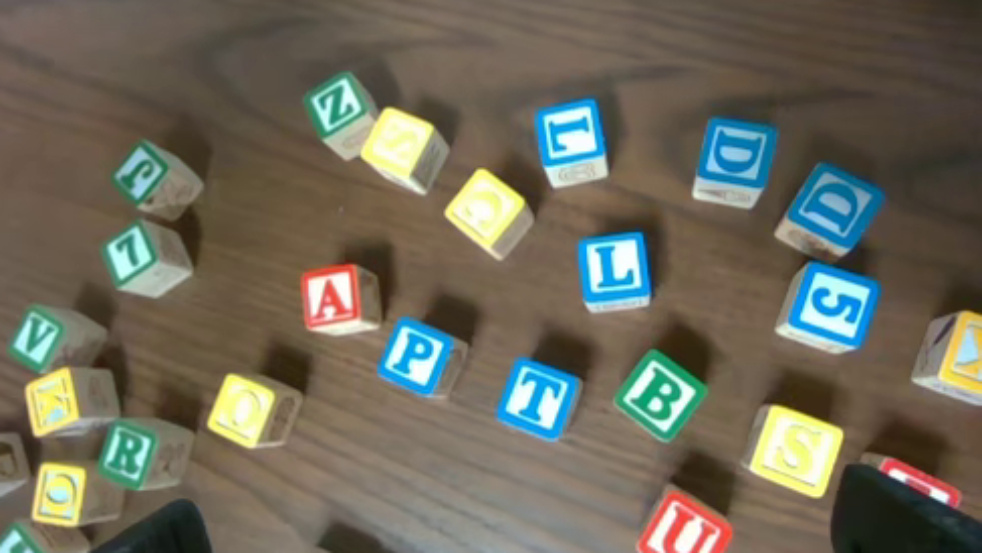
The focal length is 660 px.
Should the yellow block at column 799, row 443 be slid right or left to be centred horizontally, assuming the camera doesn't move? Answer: Left
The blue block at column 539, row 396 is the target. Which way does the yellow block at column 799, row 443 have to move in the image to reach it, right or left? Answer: Left
